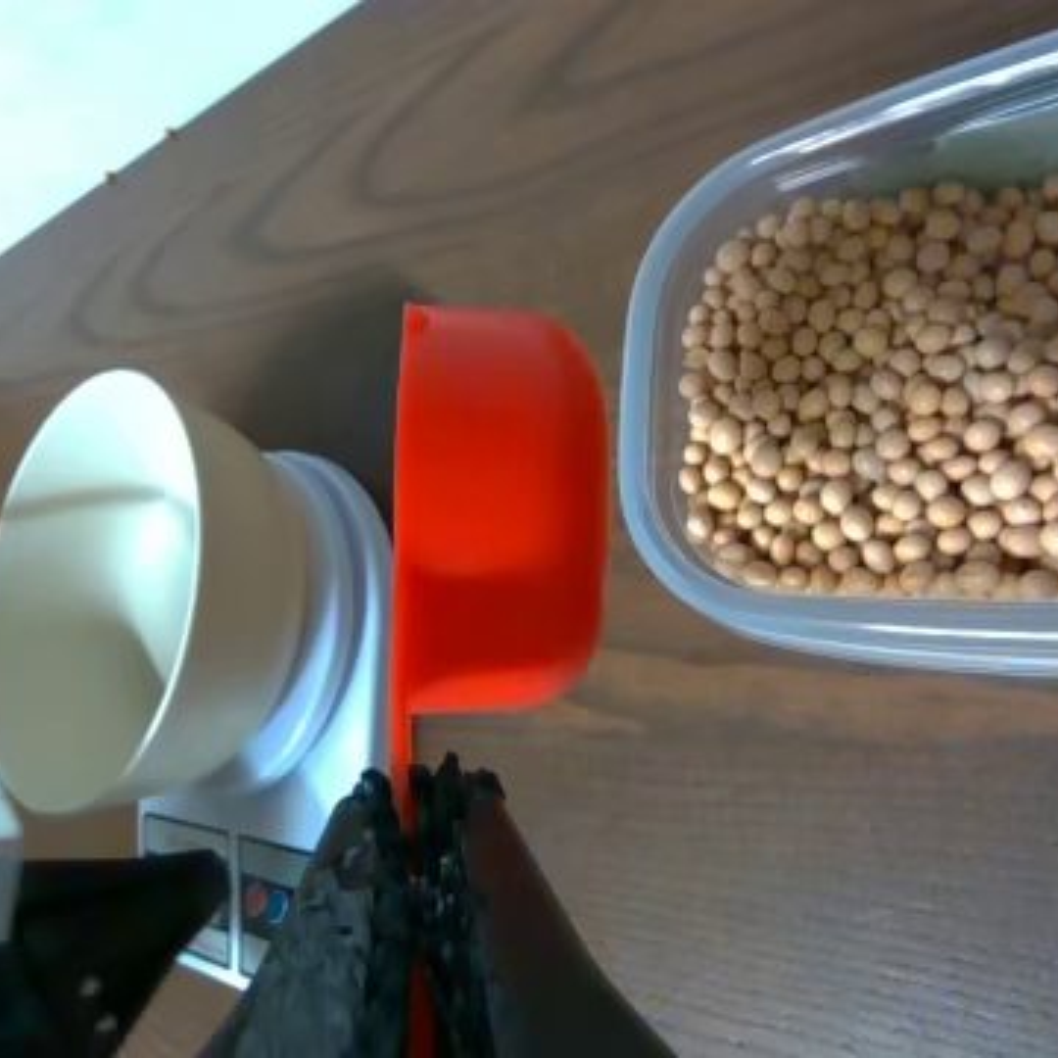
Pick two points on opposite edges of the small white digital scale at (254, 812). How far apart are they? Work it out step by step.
Physical size ≈ 21.5 cm
Edge pixels: (194, 968), (369, 497)
Size in pixels = √((369 - 194)² + (968 - 497)²) = 502 px
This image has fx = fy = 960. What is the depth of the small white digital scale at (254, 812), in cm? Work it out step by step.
Depth = focal length · physical size / size in pixels = 960 · 21.5 / 502 = 41.1 cm
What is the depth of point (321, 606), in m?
0.35
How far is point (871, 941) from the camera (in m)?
0.24
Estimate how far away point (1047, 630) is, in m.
0.17
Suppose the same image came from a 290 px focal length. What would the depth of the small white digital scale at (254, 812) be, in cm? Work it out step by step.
Depth = focal length · physical size / size in pixels = 290 · 21.5 / 502 = 12.4 cm
